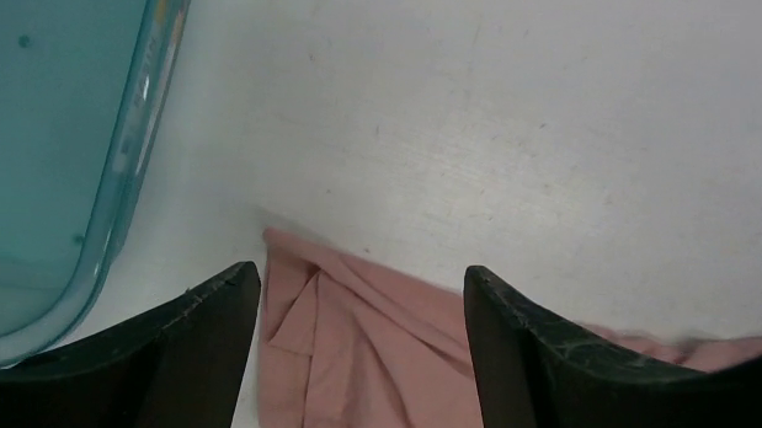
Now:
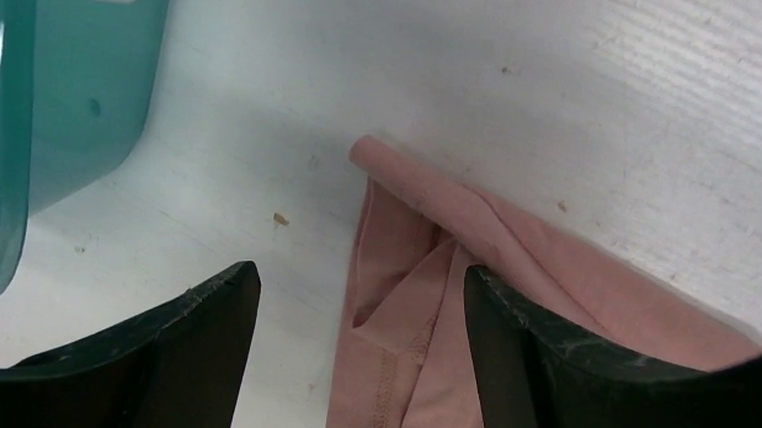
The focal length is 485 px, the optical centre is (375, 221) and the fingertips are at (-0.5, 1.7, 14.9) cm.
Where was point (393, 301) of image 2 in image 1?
[290, 316]
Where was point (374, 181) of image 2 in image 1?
[274, 249]
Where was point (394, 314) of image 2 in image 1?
[292, 323]
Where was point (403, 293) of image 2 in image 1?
[294, 313]
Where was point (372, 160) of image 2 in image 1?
[275, 236]
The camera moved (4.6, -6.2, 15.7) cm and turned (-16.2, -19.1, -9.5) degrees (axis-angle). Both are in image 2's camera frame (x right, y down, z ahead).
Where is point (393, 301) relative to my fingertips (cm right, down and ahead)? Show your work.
Same point in image 1: (290, 316)
Lens distortion: small
Without the rotation = (290, 316) rotated by (16.2, 19.1, 9.5) degrees = (451, 175)
Shift in y = 175 - 301 = -126 px
Pixels from centre = 175 - 221 = -46 px
Depth = (focal length · move down - pixels from centre · move ahead) / shift = (485 · (-6.2) - (-46) · 15.7) / (-126) = (-3007 - (-722.2)) / (-126) = -2284.8 / (-126) = 18.1 cm
Right of the camera = (x - centre x) · depth / focal length = (393 - 375) · 18.1 / 485 = 0.7 cm
Down from the camera = (y - centre y) · depth / focal length = (301 - 221) · 18.1 / 485 = 3.0 cm
Offset = (right, down, depth) - fingertips = (0.7, 3.0, 18.1) - (-0.5, 1.7, 14.9) = (1.2, 1.3, 3.2) cm
Between the fingers? no
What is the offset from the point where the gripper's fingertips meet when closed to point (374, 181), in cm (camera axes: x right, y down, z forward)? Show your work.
Same point in image 1: (274, 249)
Lens distortion: small
Without the rotation = (274, 249) rotated by (16.2, 19.1, 9.5) degrees = (446, 106)
Shift in y = 106 - 181 = -75 px
Pixels from centre = 106 - 221 = -115 px
Depth = (focal length · move down - pixels from centre · move ahead) / shift = (485 · (-6.2) - (-115) · 15.7) / (-75) = (-3007 - (-1805.5)) / (-75) = -1201.5 / (-75) = 16.0 cm
Right of the camera = (x - centre x) · depth / focal length = (374 - 375) · 16.0 / 485 = 0.0 cm
Down from the camera = (y - centre y) · depth / focal length = (181 - 221) · 16.0 / 485 = -1.3 cm
Offset = (right, down, depth) - fingertips = (0.0, -1.3, 16.0) - (-0.5, 1.7, 14.9) = (0.5, -3.0, 1.1) cm
Between the fingers? no
